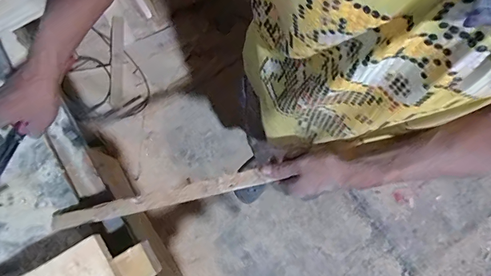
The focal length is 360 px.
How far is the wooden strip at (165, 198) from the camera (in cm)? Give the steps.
Edges: (51, 224), (266, 174)
Physical size ≈ 35.0 cm
Apparent size = √((266 − 51)² + (224 − 174)²) = 221 px
Depth = focal length × physical size ÷ apparent size = 360 × 35.0 ÷ 221 = 57.0 cm
